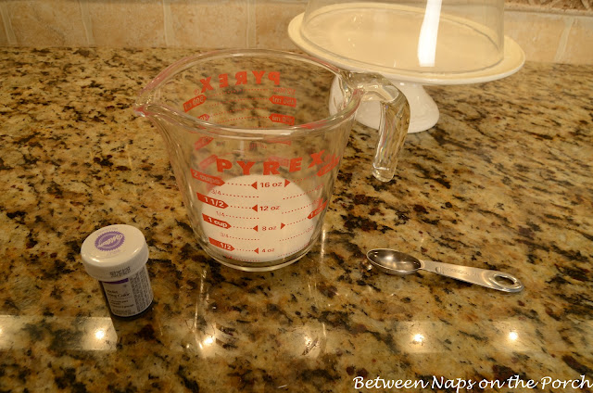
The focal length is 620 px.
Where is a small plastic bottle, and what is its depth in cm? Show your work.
Position in the image: (119, 268)
Endpoints: (106, 226), (136, 316)
Size in pixels = √((136 - 106)² + (316 - 226)²) = 95 px
Real size ≈ 5.3 cm
Depth = focal length × real size / size in pixels = 620 × 5.3 / 95 = 34.6 cm
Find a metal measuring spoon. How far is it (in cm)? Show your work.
Position in the image: (443, 269)
Endpoints: (367, 256), (523, 287)
Size in pixels = √((523 - 367)² + (287 - 256)²) = 159 px
Real size ≈ 10.4 cm
Depth = focal length × real size / size in pixels = 620 × 10.4 / 159 = 40.6 cm
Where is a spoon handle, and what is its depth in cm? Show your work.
Position in the image: (475, 275)
Endpoints: (420, 261), (523, 285)
Size in pixels = √((523 - 420)² + (285 - 261)²) = 106 px
Real size ≈ 6.9 cm
Depth = focal length × real size / size in pixels = 620 × 6.9 / 106 = 40.4 cm
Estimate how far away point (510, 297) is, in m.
0.399
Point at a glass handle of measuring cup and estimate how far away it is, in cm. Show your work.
Position in the image: (386, 122)
Endpoints: (378, 74), (392, 178)
Size in pixels = √((392 - 378)² + (178 - 74)²) = 105 px
Real size ≈ 6.8 cm
Depth = focal length × real size / size in pixels = 620 × 6.8 / 105 = 40.2 cm
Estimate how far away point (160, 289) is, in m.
0.386
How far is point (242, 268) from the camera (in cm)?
39.6
